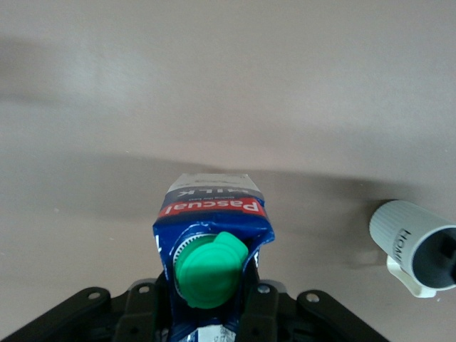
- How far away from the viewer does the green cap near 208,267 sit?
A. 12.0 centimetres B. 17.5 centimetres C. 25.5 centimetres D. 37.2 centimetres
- A
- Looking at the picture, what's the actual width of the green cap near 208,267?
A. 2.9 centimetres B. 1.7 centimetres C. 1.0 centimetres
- A
